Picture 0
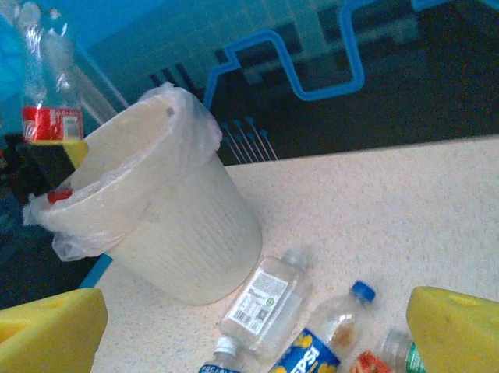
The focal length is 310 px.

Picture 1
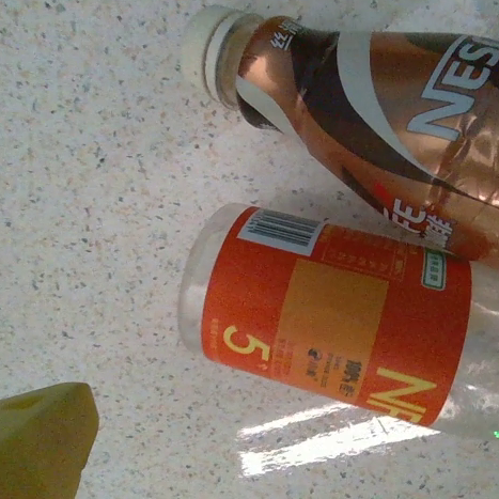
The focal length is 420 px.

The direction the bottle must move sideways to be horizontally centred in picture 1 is left.
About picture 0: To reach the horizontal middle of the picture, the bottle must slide left.
